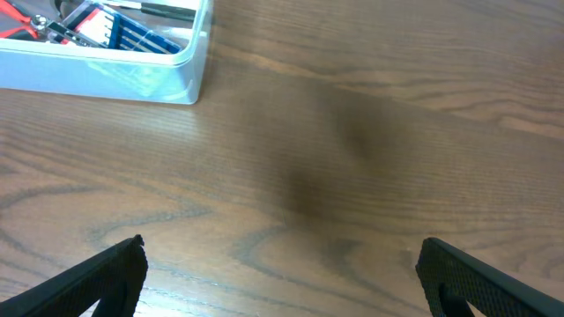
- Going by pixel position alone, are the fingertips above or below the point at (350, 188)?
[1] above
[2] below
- [2]
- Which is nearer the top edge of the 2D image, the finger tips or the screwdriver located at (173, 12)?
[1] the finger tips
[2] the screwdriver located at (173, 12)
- [2]
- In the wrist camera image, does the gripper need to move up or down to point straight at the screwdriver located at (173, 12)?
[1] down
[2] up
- [2]
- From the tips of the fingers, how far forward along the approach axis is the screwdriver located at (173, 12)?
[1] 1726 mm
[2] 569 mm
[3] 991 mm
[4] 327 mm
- [4]
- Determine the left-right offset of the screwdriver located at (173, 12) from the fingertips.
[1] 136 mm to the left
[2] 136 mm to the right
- [1]
